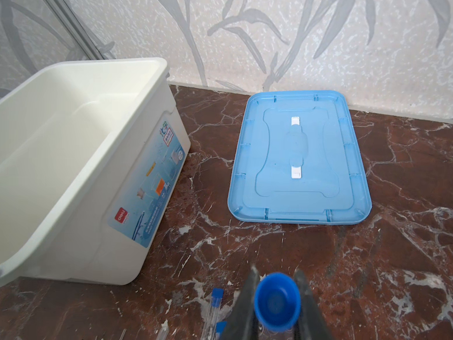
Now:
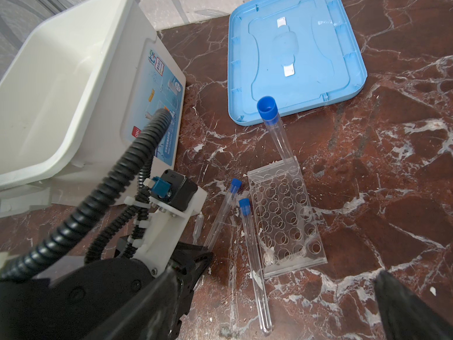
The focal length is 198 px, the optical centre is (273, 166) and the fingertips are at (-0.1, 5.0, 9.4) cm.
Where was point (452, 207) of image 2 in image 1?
out of view
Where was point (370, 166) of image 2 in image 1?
[368, 314]
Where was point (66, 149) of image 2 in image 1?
[22, 261]
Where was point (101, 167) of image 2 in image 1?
[61, 268]
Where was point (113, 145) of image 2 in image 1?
[87, 239]
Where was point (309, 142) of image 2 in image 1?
[306, 262]
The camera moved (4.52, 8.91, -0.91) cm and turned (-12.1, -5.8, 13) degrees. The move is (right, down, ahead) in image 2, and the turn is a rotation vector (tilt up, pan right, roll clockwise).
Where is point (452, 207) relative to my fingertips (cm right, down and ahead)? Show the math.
In image 1: out of view, so can't triangulate
Estimated depth ≈ 23.6 cm
Right of the camera ≈ 21.5 cm
Down from the camera ≈ 4.6 cm
Offset = (right, down, depth) − fingertips = (21.5, 4.6, 23.6) − (-0.1, 5.0, 9.4) = (21.6, -0.4, 14.2) cm
Is that point where the fingertips would close? no
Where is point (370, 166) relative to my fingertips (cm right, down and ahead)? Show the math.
In image 1: (368, 314)
Lens distortion: small, but non-square pixels can throw off triangulation
Estimated depth ≈ 28.0 cm
Right of the camera ≈ 13.9 cm
Down from the camera ≈ 0.0 cm
Offset = (right, down, depth) − fingertips = (13.9, 0.0, 28.0) − (-0.1, 5.0, 9.4) = (14.0, -5.0, 18.6) cm
Is that point where the fingertips would close? no
